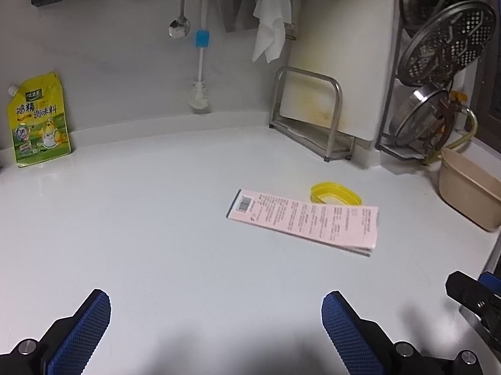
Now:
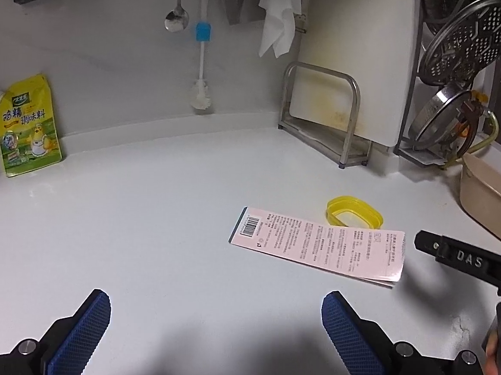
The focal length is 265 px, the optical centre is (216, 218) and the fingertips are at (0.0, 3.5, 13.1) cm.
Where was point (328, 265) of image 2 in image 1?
[312, 235]
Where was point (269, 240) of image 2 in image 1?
[260, 215]
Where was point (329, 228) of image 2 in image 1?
[312, 205]
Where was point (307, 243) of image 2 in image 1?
[293, 217]
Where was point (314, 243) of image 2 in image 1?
[299, 217]
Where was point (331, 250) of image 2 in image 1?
[314, 223]
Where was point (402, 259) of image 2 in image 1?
[377, 229]
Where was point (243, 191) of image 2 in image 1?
[236, 178]
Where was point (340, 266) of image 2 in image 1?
[322, 236]
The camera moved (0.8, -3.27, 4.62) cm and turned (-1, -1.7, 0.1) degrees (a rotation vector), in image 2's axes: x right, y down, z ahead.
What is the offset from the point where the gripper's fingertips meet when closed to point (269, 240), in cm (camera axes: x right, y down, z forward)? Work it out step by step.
In image 1: (260, 215)
Lens distortion: small
Corrected for the turn = (260, 215) rotated by (1, 1.7, -0.1) degrees = (268, 210)
Parallax in y = 210 - 240 = -30 px
Pixels from centre = 210 - 218 = -8 px
Depth = (focal length * move down - pixels from centre * move ahead) / parallax = (265 * (-3.27) - (-8) * 4.62) / (-30) = (-866.55 - (-36.96)) / (-30) = -829.59 / (-30) = 27.7 cm
Right of the camera = (x - centre x) * depth / focal length = (269 - 216) * 27.7 / 265 = 5.5 cm
Down from the camera = (y - centre y) * depth / focal length = (240 - 218) * 27.7 / 265 = 2.3 cm
Offset = (right, down, depth) - fingertips = (5.5, 2.3, 27.7) - (0.0, 3.5, 13.1) = (5.5, -1.2, 14.6) cm
Between the fingers? no
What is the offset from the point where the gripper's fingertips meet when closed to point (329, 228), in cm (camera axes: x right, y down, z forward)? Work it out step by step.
In image 1: (312, 205)
Lens distortion: small
Corrected for the turn = (312, 205) rotated by (1, 1.7, -0.1) degrees = (321, 200)
Parallax in y = 200 - 228 = -28 px
Pixels from centre = 200 - 218 = -18 px
Depth = (focal length * move down - pixels from centre * move ahead) / parallax = (265 * (-3.27) - (-18) * 4.62) / (-28) = (-866.55 - (-83.16)) / (-28) = -783.39 / (-28) = 28.0 cm
Right of the camera ≈ 12.8 cm
Down from the camera ≈ 1.1 cm
Offset = (right, down, depth) - fingertips = (12.8, 1.1, 28.0) - (0.0, 3.5, 13.1) = (12.8, -2.4, 14.9) cm
Between the fingers? no
